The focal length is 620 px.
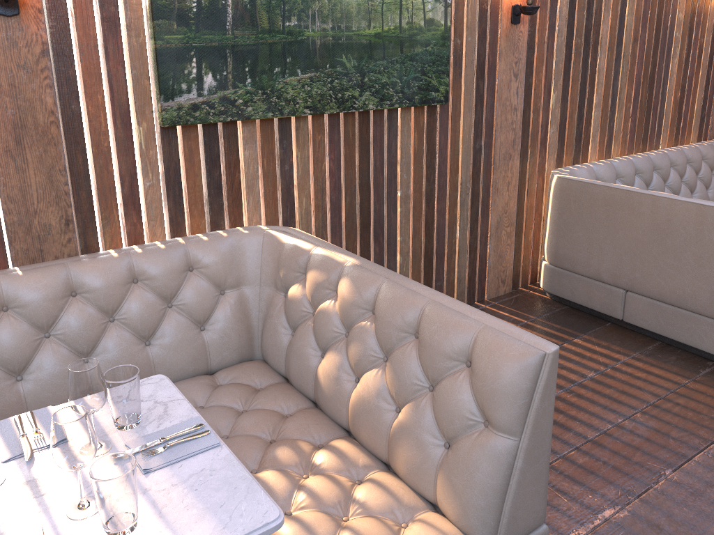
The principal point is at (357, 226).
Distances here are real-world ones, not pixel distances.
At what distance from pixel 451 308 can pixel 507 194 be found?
227 centimetres

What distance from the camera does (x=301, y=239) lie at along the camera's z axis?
2.72 m

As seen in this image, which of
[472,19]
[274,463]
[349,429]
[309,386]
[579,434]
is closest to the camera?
[274,463]

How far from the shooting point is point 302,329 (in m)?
2.54

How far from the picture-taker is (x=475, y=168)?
12.7ft

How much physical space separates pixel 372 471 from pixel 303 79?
1.79 meters

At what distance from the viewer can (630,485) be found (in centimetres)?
242

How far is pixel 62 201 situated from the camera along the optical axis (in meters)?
2.51

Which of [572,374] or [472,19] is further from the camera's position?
[472,19]

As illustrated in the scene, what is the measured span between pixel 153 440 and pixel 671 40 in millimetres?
4817

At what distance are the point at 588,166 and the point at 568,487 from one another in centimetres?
250

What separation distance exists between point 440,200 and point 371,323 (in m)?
1.67

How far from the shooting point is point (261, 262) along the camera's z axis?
2.83 m

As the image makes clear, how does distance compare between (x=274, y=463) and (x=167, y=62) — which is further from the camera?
(x=167, y=62)

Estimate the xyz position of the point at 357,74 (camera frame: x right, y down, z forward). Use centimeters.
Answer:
(0, -77, 313)

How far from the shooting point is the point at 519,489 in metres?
1.75

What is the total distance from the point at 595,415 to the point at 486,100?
192cm

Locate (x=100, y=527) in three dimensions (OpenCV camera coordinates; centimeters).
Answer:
(-55, 65, 133)

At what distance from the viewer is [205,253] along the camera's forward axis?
2708 millimetres

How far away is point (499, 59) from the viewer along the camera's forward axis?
12.4 ft

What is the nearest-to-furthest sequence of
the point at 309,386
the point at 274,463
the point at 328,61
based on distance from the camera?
1. the point at 274,463
2. the point at 309,386
3. the point at 328,61

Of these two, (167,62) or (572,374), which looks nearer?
(167,62)

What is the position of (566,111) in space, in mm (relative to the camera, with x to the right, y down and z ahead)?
(1446, -793, 4258)
